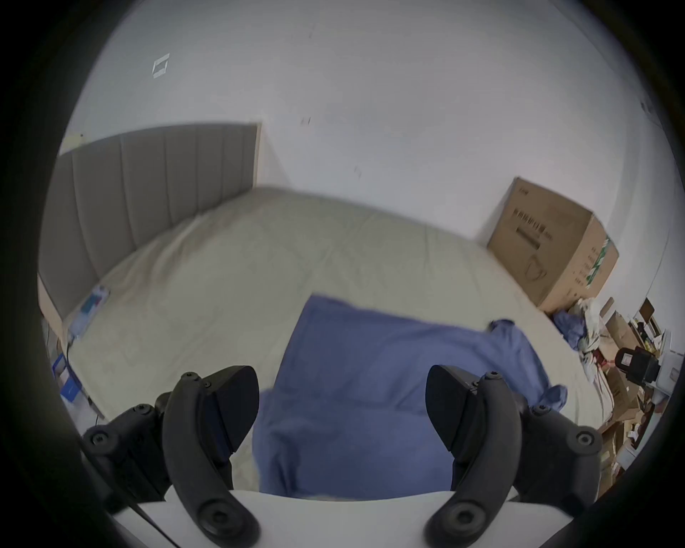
Work out how far the spot at [209, 123] is from the camera's viewpoint. In cm, please. Tell me briefly.
51.9 cm or so.
Report the depth value at the spot at [255, 235]. In cm, please. Tell me briefly.
Close to 58.0 cm.
The spot at [339, 177] — depth (cm)? Tell me briefly.
The spot at [339, 177] sits about 103.5 cm away.
What's the camera's distance to the spot at [340, 255] (cm)? Tell me briefly.
I'd estimate 58.0 cm.
How far from the camera would you say the spot at [307, 247] is (cm)? Tell me briefly.
That's 57.6 cm.
So which is further, the spot at [309, 199] or the spot at [175, 186]? Tell me briefly.
The spot at [309, 199] is the farther one.
